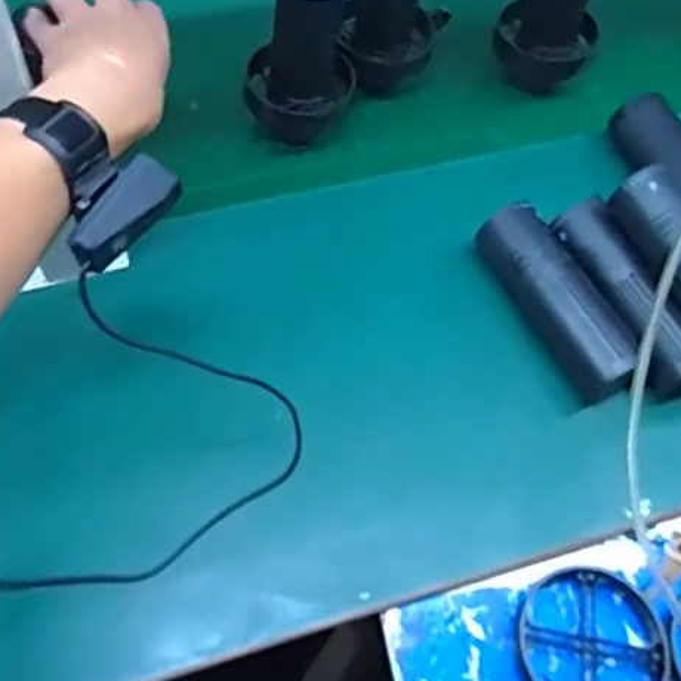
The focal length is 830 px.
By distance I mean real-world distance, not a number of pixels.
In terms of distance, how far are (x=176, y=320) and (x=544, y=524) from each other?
319mm

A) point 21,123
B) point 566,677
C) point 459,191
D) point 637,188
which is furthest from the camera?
point 459,191

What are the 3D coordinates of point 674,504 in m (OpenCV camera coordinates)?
(0.248, 0.120, 0.626)

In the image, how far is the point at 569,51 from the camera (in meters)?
0.767

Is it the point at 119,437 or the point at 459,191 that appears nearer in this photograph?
the point at 119,437

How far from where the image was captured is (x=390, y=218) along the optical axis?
2.371 feet

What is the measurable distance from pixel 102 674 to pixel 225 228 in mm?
346

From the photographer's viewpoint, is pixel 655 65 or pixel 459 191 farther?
pixel 655 65

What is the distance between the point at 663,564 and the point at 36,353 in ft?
1.588

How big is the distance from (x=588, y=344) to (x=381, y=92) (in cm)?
36.2

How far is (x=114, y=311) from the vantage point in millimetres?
646

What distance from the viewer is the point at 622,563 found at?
0.616 metres

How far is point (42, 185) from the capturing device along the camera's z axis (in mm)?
440

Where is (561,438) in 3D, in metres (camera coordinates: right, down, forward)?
(0.168, 0.074, 0.637)

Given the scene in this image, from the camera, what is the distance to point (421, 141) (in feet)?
2.900

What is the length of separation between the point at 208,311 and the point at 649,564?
38.3 cm

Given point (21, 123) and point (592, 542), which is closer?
point (21, 123)

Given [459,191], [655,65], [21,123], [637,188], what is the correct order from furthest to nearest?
[655,65] > [459,191] > [637,188] > [21,123]

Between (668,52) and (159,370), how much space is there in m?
0.652

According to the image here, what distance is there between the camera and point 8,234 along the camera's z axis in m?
0.427

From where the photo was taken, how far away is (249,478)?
2.059 ft

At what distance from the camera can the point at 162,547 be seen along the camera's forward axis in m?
0.626

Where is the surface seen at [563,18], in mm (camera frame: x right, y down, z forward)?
(208, -300, 751)
